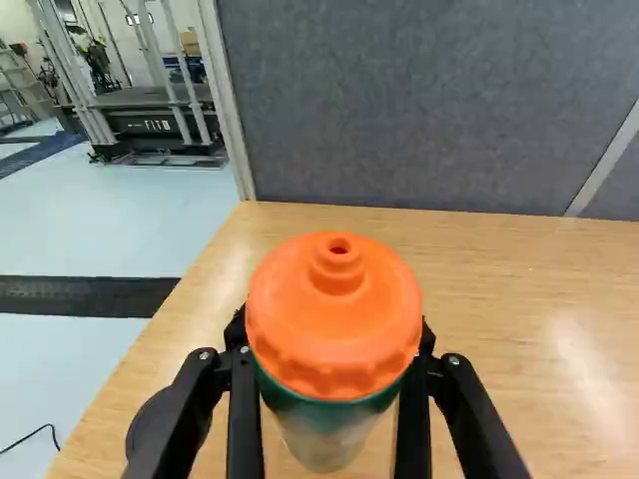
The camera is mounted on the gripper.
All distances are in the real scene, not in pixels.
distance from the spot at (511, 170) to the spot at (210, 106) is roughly 242 cm
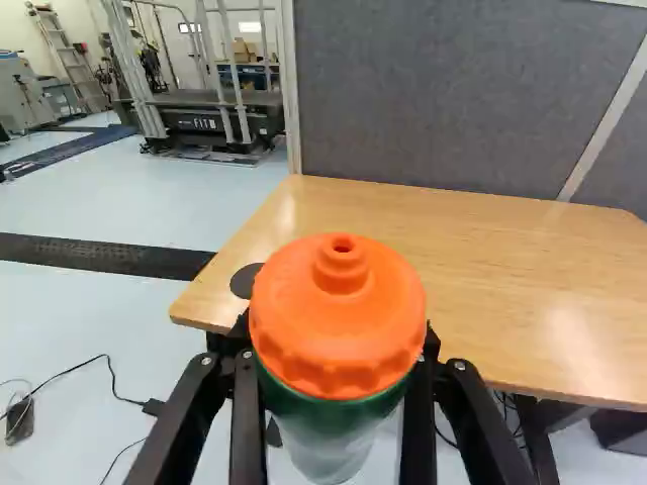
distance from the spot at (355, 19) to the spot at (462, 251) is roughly 59 cm
